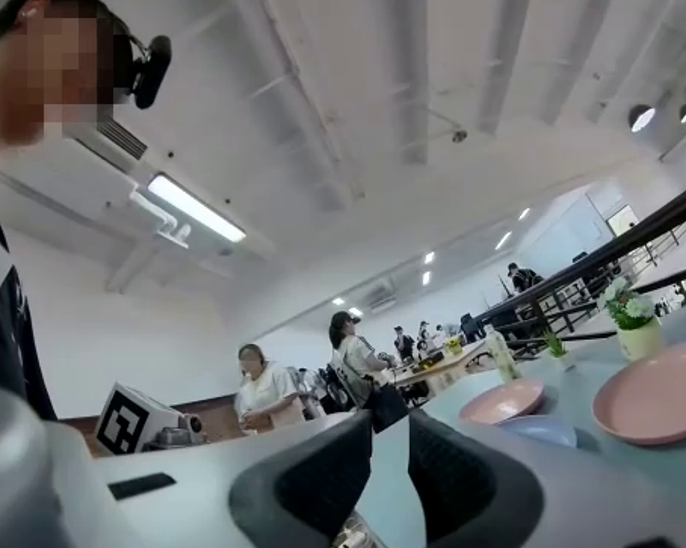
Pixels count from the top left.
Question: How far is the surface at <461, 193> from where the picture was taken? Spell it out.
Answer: ten feet

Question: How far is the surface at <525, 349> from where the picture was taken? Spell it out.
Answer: eight feet

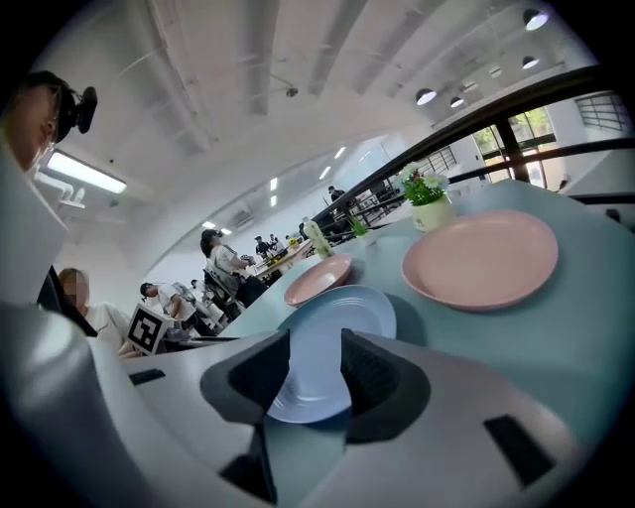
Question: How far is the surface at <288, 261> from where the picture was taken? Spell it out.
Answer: six feet

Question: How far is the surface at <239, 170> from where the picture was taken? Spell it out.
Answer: eight feet

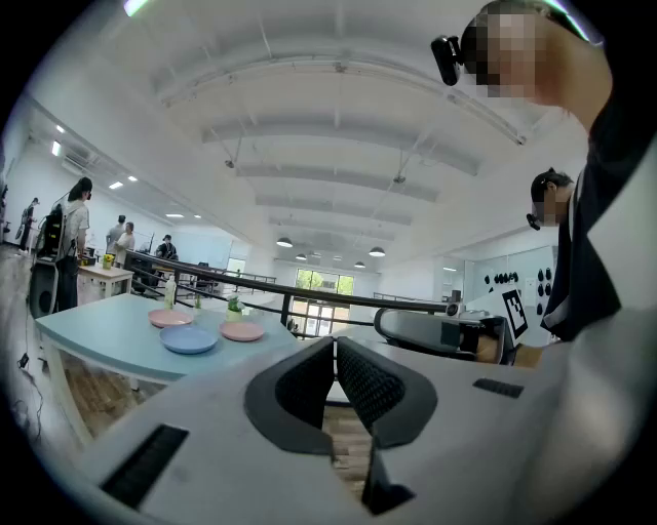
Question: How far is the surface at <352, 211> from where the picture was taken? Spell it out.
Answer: sixteen feet

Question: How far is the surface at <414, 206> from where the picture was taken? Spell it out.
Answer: fourteen feet

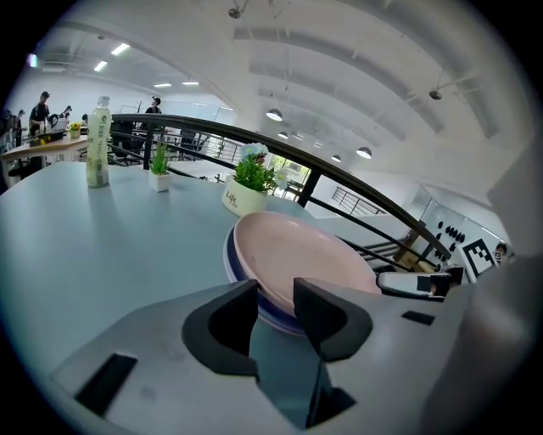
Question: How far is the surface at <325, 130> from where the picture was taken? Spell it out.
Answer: fifteen feet

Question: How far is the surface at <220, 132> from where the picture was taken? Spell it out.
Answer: two feet

